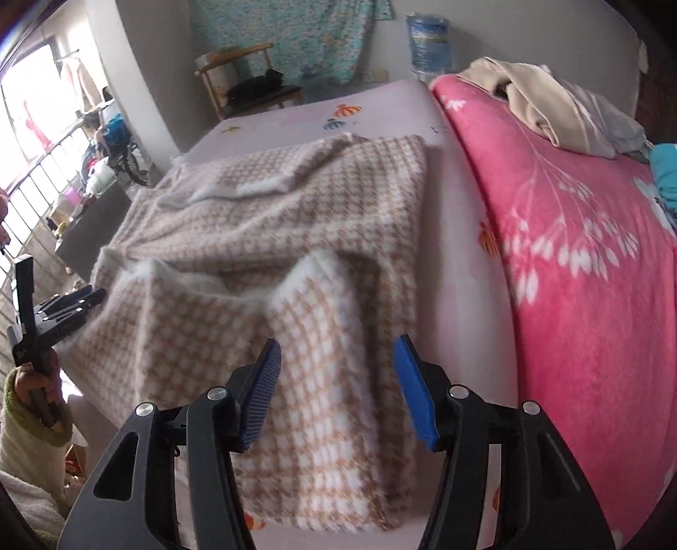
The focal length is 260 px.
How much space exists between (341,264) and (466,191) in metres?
0.145

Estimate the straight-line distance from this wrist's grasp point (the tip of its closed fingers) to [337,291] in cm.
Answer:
4.1

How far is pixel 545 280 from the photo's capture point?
0.143m

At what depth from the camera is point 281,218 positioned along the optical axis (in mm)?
196

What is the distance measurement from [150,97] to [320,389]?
1788 millimetres

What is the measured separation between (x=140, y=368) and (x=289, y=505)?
125 mm

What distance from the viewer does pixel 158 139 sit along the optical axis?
3.888 feet

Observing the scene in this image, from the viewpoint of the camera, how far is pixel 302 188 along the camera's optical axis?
223 millimetres

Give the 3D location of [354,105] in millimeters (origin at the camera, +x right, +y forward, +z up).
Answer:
(32, 437, 361)

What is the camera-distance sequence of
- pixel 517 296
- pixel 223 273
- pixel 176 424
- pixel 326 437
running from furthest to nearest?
1. pixel 223 273
2. pixel 517 296
3. pixel 326 437
4. pixel 176 424

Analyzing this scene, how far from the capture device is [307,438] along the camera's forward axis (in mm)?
127

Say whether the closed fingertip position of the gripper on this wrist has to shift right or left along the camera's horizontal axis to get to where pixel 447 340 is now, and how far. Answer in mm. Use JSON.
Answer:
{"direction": "right", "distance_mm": 65}

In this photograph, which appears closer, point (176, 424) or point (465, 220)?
point (176, 424)

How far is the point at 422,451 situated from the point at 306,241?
0.151m

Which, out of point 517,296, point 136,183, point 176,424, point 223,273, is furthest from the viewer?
point 136,183

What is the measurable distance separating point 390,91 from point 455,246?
45.6 centimetres

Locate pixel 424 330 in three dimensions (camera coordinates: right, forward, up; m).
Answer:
(0.052, 0.152, -0.026)

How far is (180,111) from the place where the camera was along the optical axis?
46.72 inches

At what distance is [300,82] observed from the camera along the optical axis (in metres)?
1.393

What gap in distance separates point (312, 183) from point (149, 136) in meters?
1.749

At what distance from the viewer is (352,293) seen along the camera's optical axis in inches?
6.11

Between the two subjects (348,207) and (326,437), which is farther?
(348,207)

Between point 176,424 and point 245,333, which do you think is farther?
point 245,333

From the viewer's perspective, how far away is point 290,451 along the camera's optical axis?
0.129 m

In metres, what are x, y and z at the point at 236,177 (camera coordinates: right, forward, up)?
(-0.115, 0.264, 0.124)

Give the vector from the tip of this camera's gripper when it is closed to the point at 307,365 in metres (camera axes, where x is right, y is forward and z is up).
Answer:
(-0.019, 0.016, -0.008)

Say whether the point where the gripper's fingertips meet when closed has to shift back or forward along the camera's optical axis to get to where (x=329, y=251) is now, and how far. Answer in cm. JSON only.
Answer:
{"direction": "forward", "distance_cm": 4.2}
